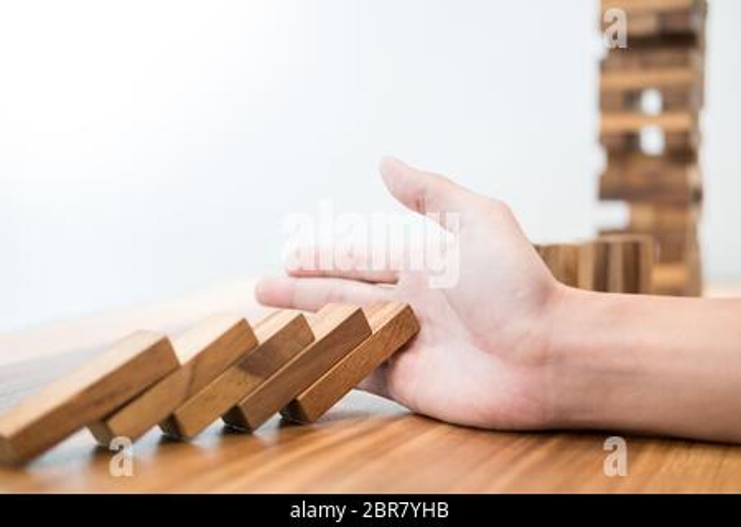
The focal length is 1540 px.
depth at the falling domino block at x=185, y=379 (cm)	58.4
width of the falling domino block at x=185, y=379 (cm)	2.0
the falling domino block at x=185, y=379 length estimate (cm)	7.2
